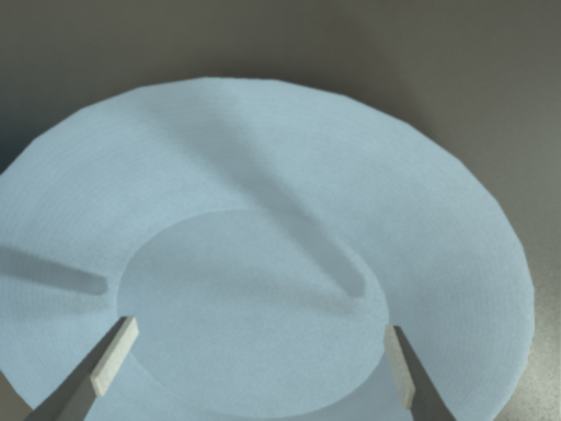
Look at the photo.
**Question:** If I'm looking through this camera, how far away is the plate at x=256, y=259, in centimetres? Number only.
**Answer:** 10.6

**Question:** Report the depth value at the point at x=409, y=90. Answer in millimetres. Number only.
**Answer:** 86

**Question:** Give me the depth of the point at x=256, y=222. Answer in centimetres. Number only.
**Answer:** 10.0

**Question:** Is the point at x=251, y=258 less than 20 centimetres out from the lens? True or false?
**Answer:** true

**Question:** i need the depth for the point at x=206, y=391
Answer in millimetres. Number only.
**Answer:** 135

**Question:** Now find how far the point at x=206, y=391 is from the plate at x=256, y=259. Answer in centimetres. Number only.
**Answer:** 6.8

